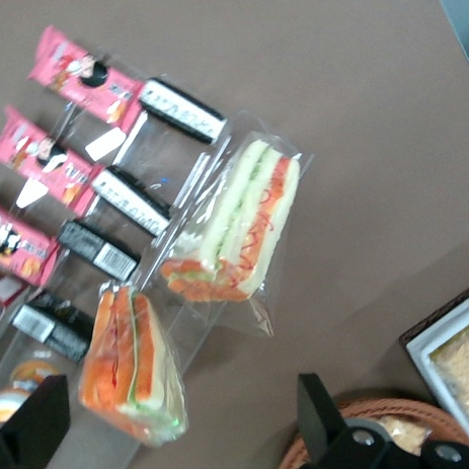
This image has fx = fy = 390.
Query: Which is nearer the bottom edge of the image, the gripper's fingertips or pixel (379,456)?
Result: Pixel (379,456)
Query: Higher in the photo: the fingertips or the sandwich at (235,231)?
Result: The sandwich at (235,231)
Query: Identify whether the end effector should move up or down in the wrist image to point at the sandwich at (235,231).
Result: Up
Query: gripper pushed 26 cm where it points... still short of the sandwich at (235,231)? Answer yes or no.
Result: No
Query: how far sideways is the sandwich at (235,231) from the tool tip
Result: Right: 2.5 cm
